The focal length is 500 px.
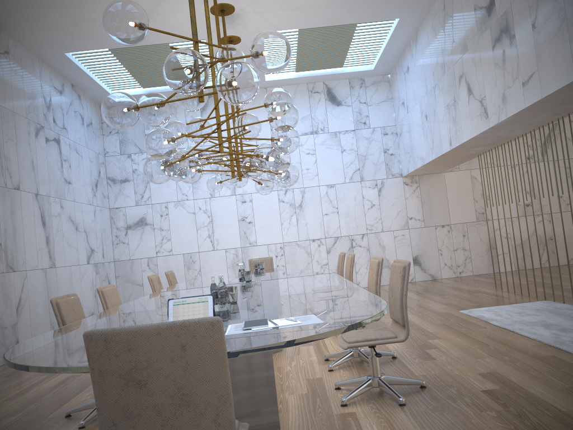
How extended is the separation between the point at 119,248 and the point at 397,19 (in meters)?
7.83

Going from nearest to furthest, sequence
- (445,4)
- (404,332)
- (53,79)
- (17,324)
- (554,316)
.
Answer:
(404,332), (554,316), (17,324), (445,4), (53,79)

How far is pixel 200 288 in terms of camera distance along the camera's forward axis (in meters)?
5.46

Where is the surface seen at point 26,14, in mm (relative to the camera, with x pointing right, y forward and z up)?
(-3847, 7329, 2955)

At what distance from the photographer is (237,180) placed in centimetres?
731

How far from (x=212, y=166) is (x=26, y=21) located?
13.4 ft

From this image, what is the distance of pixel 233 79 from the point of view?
3.02 m

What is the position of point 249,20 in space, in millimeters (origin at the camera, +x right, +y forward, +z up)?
(-623, 8308, 3256)

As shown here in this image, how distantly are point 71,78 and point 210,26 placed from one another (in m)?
6.37

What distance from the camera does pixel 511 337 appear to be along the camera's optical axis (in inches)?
203

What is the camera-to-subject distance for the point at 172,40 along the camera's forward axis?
8.75m

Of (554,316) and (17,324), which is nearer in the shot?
(554,316)

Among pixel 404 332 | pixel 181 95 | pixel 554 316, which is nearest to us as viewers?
pixel 404 332

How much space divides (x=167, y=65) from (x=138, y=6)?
46cm

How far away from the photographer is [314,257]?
11.7 metres

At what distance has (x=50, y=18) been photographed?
7530 millimetres

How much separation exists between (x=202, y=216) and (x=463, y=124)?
6.37 metres

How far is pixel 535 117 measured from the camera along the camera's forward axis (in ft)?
21.2

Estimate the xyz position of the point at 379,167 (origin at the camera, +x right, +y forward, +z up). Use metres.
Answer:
(2.21, 11.84, 1.13)

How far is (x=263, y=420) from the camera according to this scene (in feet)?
9.39

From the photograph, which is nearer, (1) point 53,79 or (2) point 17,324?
(2) point 17,324

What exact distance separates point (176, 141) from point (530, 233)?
33.1 feet

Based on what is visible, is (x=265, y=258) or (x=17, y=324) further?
(x=265, y=258)
